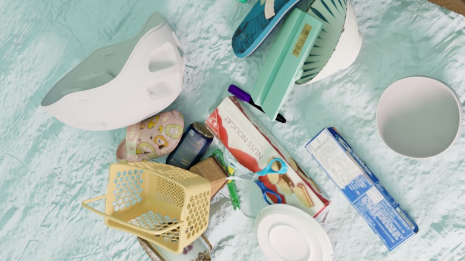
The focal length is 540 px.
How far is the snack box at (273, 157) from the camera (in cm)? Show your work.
Edges: (216, 107), (315, 217)
True size ≈ 27.2 cm
Apparent size = √((315 - 216)² + (217 - 107)²) = 148 px
Distance = focal length × true size / apparent size = 540 × 27.2 / 148 = 99.2 cm
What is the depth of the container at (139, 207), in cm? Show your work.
Edges: (107, 183), (208, 224)
True size ≈ 19.2 cm
Apparent size = √((208 - 107)² + (224 - 183)²) = 109 px
Distance = focal length × true size / apparent size = 540 × 19.2 / 109 = 95.1 cm
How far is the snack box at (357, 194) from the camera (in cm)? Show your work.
Edges: (317, 134), (405, 240)
True size ≈ 23.4 cm
Apparent size = √((405 - 317)² + (240 - 134)²) = 138 px
Distance = focal length × true size / apparent size = 540 × 23.4 / 138 = 91.6 cm
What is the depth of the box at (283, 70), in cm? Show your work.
Edges: (309, 14), (263, 111)
True size ≈ 18.7 cm
Apparent size = √((309 - 263)² + (111 - 14)²) = 107 px
Distance = focal length × true size / apparent size = 540 × 18.7 / 107 = 94.4 cm
